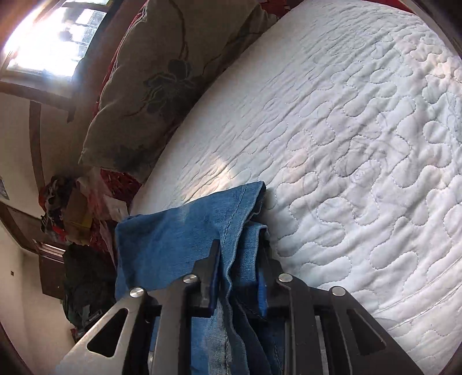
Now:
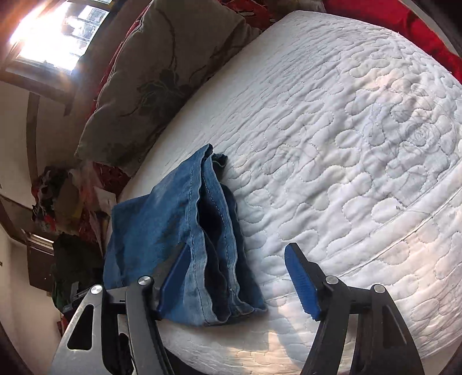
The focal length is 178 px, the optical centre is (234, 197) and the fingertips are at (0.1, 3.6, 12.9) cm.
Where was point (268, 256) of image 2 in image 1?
[355, 292]
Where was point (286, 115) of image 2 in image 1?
[352, 98]
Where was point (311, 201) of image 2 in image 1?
[410, 213]
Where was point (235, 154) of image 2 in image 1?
[286, 149]
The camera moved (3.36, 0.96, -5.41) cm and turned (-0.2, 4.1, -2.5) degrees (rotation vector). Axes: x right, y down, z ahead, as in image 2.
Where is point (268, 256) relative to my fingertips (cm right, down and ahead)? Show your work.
Match in image 1: (355, 292)
Lens distortion: too large to triangulate
Depth by eye: about 13.0 cm
Right of the camera: about 2.6 cm
Down from the camera: about 4.6 cm
From the fingertips = (right, down, depth) - fingertips = (2.6, 4.6, 13.0) - (0.1, 3.6, 12.9) = (2.5, 1.0, 0.1) cm
If I closed now, would that point be between the fingertips? maybe
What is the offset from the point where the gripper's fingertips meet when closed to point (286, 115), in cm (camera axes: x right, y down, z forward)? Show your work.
Match in image 1: (352, 98)
Lens distortion: too large to triangulate
Depth by eye: about 15.6 cm
Right of the camera: about 5.1 cm
Down from the camera: about -8.1 cm
From the fingertips = (right, down, depth) - fingertips = (5.1, -8.1, 15.6) - (0.1, 3.6, 12.9) = (5.0, -11.7, 2.7) cm
If I closed now, would that point be between the fingertips? no
